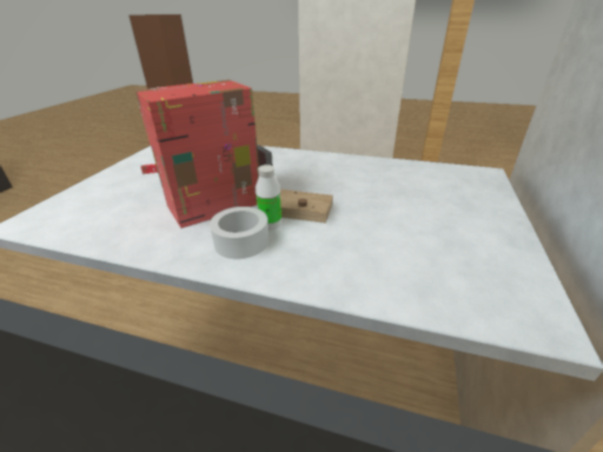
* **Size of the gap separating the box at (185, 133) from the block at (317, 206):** 0.9 cm
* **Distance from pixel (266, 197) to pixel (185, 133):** 18.5 cm
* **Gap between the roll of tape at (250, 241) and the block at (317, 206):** 5.1 cm
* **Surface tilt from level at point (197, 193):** 90 deg
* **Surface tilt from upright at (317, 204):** 90 deg
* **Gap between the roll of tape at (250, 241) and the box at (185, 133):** 5.8 cm
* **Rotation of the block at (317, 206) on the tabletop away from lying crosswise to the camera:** 15 deg
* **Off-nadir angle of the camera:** 57 deg
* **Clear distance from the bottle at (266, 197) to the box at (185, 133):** 6.1 cm
